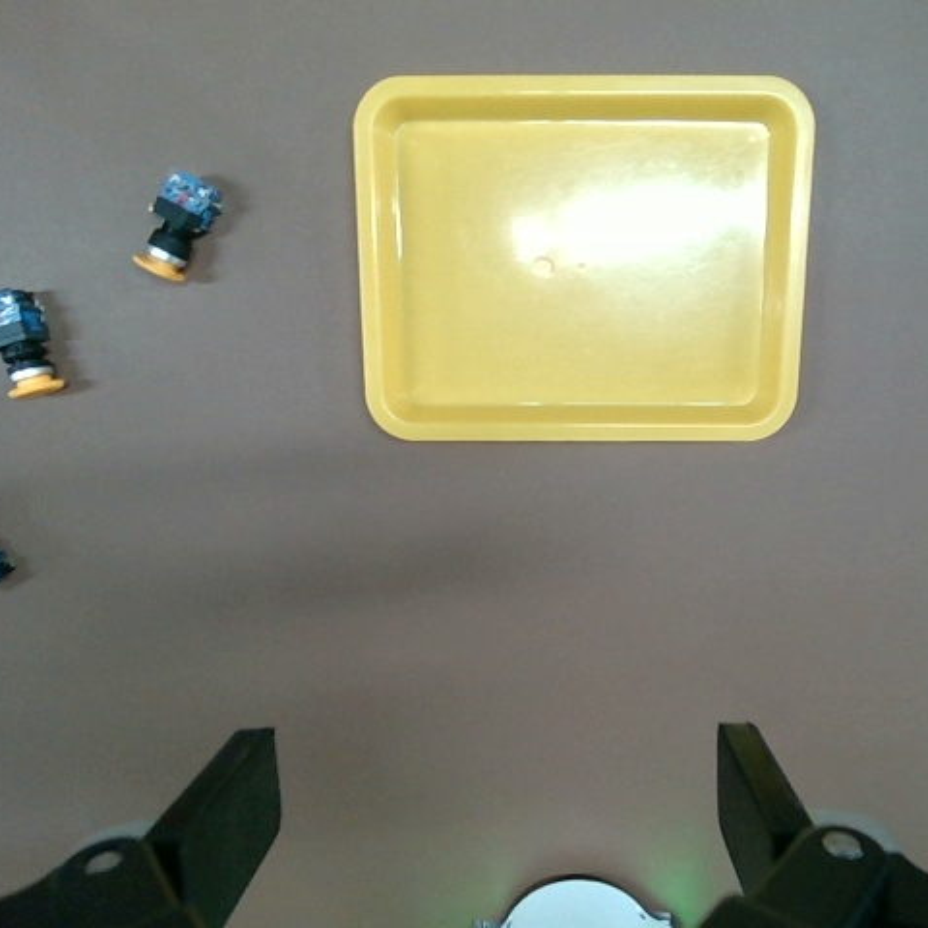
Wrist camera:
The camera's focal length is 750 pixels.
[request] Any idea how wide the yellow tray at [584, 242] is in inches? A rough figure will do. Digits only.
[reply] 13
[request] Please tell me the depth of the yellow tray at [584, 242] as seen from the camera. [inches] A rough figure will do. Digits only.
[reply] 23
